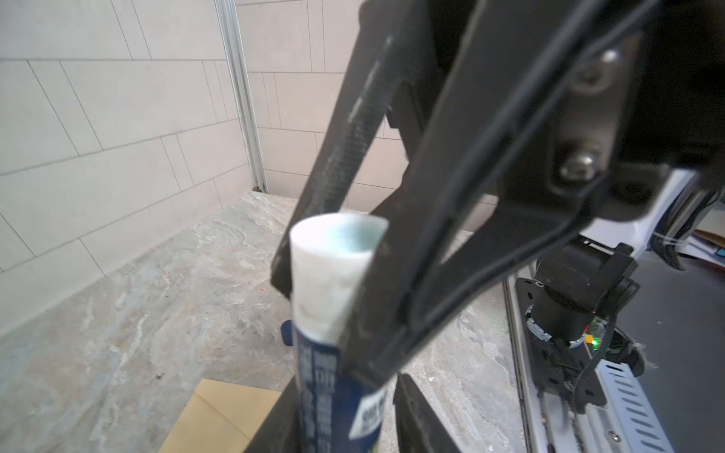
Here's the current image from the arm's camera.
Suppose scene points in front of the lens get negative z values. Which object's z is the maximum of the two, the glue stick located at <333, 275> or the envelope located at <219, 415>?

the glue stick

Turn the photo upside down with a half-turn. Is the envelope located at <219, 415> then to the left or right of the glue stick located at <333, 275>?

right

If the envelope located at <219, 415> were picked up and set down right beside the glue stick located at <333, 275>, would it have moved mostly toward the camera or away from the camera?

toward the camera

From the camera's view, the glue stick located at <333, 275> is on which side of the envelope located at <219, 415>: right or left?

right

